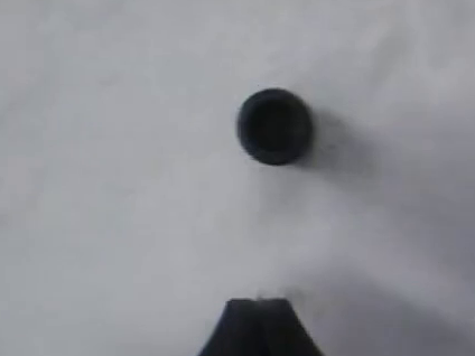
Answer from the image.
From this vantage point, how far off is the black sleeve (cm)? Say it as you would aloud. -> Thirteen centimetres.
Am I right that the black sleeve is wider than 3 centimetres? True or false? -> False.
